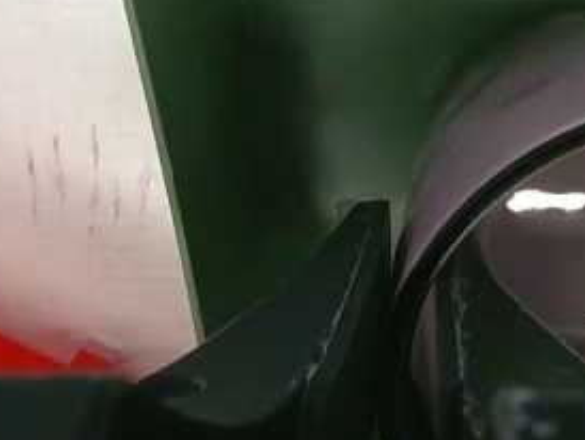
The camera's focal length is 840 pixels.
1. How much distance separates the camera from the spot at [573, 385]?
2.9 in
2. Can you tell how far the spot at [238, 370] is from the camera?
3.2 in
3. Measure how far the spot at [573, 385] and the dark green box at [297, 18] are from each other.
5.2 in
